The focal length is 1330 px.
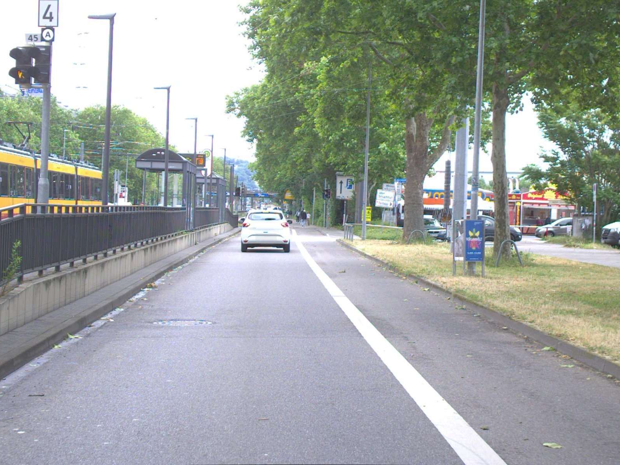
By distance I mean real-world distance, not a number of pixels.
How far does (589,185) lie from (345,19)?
1786 inches

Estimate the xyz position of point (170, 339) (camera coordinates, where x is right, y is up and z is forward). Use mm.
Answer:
(-1655, -1266, 15752)

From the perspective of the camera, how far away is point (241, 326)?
17718 mm

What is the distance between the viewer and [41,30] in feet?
61.7

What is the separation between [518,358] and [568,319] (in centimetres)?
355

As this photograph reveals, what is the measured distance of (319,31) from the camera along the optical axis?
3764 centimetres

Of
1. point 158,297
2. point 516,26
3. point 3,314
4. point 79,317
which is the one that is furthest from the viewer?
point 516,26

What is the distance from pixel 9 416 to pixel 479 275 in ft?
64.0

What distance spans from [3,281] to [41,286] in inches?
66.8

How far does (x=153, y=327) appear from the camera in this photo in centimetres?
1744

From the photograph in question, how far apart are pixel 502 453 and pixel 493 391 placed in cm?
290

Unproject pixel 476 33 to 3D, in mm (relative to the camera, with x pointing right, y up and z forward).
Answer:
(4041, 4808, 32303)

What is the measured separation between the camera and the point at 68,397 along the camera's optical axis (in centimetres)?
1079

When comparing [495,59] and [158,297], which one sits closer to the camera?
[158,297]

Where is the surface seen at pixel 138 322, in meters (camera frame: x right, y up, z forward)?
(-2.33, -1.22, 17.99)

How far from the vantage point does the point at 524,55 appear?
35.7 metres

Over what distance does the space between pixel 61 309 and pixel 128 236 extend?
8.75 meters

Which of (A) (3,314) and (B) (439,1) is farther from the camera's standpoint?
(B) (439,1)

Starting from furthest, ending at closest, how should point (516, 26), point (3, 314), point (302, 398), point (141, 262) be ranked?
point (516, 26)
point (141, 262)
point (3, 314)
point (302, 398)

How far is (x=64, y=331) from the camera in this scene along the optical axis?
1532 cm

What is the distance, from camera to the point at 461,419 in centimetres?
982

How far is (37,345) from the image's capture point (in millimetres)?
13652

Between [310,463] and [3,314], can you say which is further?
[3,314]
